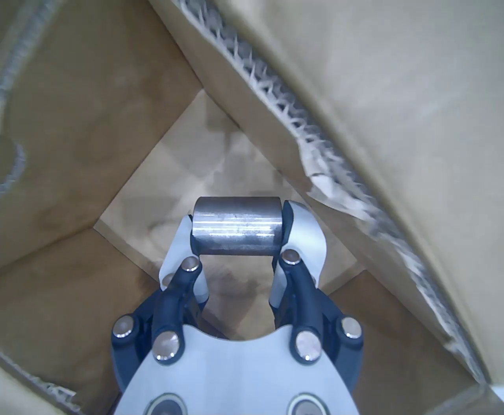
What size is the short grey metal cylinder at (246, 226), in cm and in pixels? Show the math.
Real span ≈ 5.1 cm
Endpoints: (191, 226), (282, 226)
Span in pixels = 282 - 191 = 91 px
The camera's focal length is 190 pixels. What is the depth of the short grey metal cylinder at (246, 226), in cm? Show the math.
Distance from the camera = focal length · real span / span in pixels = 190 · 5.1 / 91 = 10.6 cm
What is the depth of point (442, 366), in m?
0.126
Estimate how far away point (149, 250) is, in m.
0.246
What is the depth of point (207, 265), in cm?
25.0
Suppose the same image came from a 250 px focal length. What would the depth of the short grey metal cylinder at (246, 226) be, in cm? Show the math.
Distance from the camera = focal length · real span / span in pixels = 250 · 5.1 / 91 = 14.0 cm
